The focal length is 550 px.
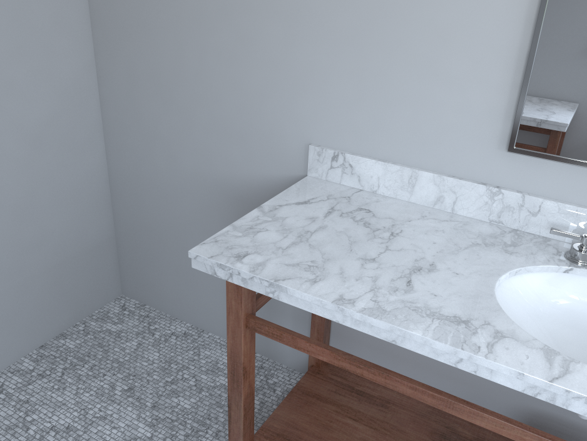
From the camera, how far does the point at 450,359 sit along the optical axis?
1125 millimetres

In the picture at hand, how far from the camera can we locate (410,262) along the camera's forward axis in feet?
4.57

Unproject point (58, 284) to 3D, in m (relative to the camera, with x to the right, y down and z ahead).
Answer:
(-1.00, 0.27, 2.36)

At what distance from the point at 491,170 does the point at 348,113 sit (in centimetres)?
46

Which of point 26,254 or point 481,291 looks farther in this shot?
point 26,254

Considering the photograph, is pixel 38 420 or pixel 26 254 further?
pixel 26 254

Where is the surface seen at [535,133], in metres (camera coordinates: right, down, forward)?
(0.64, -0.23, 1.46)

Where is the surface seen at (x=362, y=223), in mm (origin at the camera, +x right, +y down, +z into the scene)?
(197, 10, 1577)

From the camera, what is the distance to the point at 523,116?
1.46 m

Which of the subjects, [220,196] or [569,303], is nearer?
[569,303]

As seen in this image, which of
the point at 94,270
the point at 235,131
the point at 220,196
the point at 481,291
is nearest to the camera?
the point at 481,291

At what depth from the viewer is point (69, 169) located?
2.25 meters

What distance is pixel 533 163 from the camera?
1512 mm

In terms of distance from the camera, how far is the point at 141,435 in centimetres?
197

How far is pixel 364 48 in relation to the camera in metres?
1.64

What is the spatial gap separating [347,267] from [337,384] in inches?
31.4

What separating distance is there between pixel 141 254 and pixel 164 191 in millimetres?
392

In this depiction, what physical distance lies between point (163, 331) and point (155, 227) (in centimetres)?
47

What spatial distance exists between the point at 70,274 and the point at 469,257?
1.73 metres

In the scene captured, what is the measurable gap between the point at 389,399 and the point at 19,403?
1364 mm

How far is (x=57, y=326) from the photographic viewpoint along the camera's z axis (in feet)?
7.93

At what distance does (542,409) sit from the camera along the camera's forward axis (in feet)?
5.84

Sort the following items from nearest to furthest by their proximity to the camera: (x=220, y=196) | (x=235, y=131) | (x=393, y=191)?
1. (x=393, y=191)
2. (x=235, y=131)
3. (x=220, y=196)
